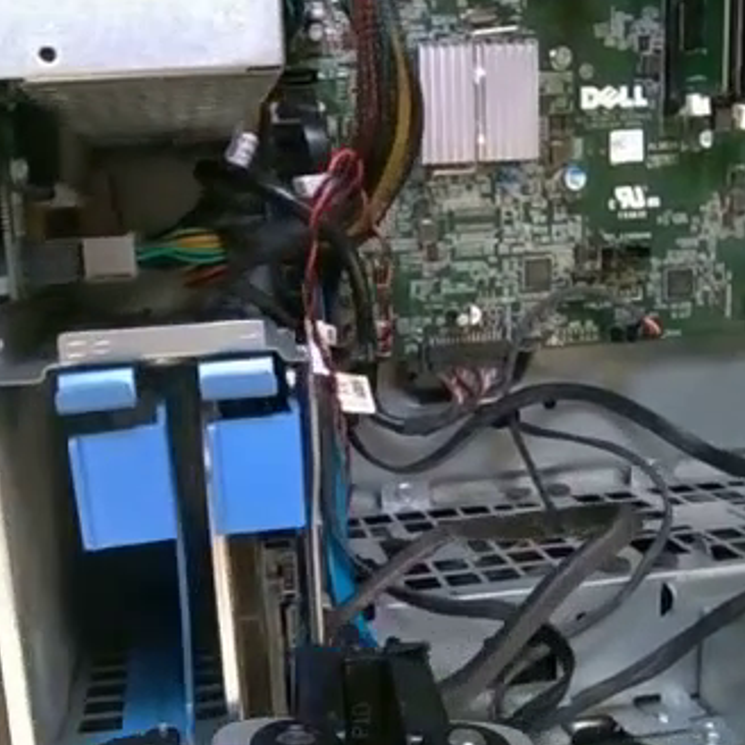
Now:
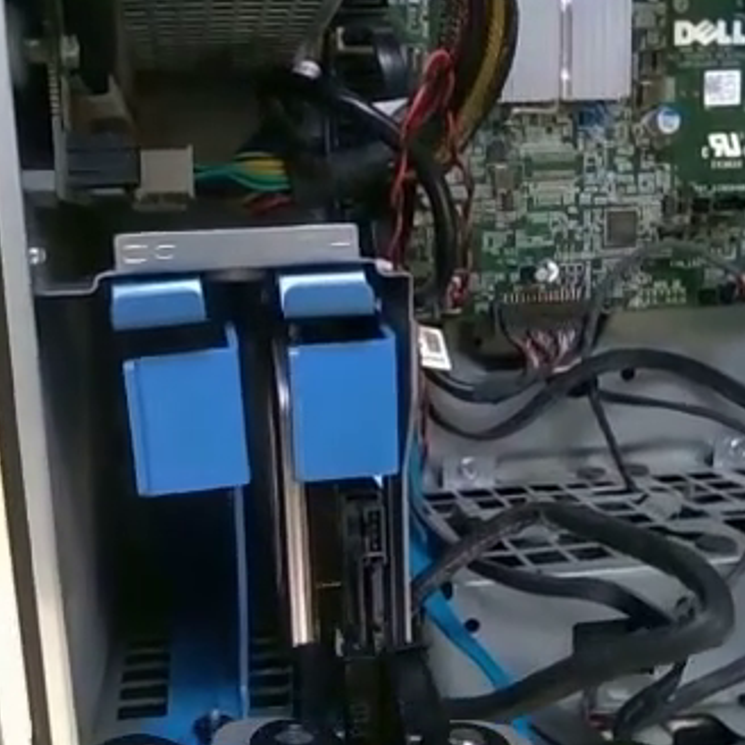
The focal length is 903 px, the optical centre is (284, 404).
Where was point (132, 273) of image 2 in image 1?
[74, 365]
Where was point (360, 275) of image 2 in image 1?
[266, 361]
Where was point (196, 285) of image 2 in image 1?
[128, 373]
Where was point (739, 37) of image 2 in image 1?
[640, 100]
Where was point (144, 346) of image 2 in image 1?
[85, 426]
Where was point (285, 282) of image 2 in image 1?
[203, 369]
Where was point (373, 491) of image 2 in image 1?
[286, 539]
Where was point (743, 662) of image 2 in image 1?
[633, 669]
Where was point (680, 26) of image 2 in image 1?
[586, 91]
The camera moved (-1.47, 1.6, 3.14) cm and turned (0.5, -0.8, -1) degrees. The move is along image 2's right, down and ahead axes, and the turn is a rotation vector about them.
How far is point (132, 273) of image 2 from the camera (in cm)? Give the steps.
In image 1: (74, 365)
Lens distortion: small
With the camera's turn undone = (74, 365) rotated by (-0.5, 0.8, 1) degrees = (88, 369)
Shift in y = 369 − 273 = 96 px
Pixels from centre = 369 − 404 = -35 px
Depth = (focal length × move down − pixels from centre × move ahead) / shift = (903 × 1.6 − (-35) × 3.14) / 96 = (1444.8 − (-109.9)) / 96 = 1554.7 / 96 = 16.2 cm
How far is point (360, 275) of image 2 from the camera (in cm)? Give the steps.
In image 1: (266, 361)
Lens distortion: small
With the camera's turn undone = (266, 361) rotated by (-0.5, 0.8, 1) degrees = (279, 369)
Shift in y = 369 − 275 = 94 px
Pixels from centre = 369 − 404 = -35 px
Depth = (focal length × move down − pixels from centre × move ahead) / shift = (903 × 1.6 − (-35) × 3.14) / 94 = (1444.8 − (-109.9)) / 94 = 1554.7 / 94 = 16.5 cm
